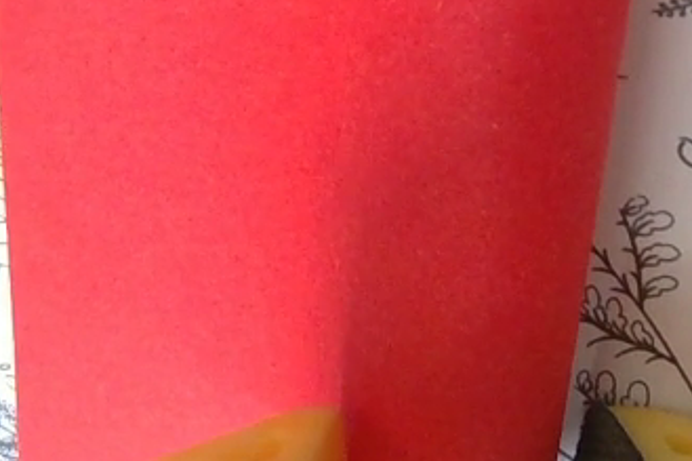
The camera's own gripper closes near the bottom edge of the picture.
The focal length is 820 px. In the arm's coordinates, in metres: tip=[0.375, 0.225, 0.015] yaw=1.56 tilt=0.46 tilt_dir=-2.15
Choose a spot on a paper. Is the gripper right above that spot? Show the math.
Paper: at (314, 3)
Going straight down, the gripper lands at: (477, 440)
Error right in the image ≈ -0.018 m
Error up in the image ≈ 0.049 m
Image right, in the arm's axes = (cos(yaw), sin(yaw)) = (cos(1.56), sin(1.56)) = (0.011, 1.000)
Image up, in the arm's axes = (-sin(yaw), cos(yaw)) = (-1.000, 0.011)
Move = error right · image right + error up · image up = -0.018 · (0.011, 1.000) + 0.049 · (-1.000, 0.011) = (-0.049, -0.017) m
New position = tip + move = (0.375, 0.225) + (-0.049, -0.017) = (0.326, 0.208) m
Distance to move = √((-0.049)² + (-0.017)²) = 0.052 m
Lined up (within 0.02 m)? 0.052 ≥ 0.02, so no
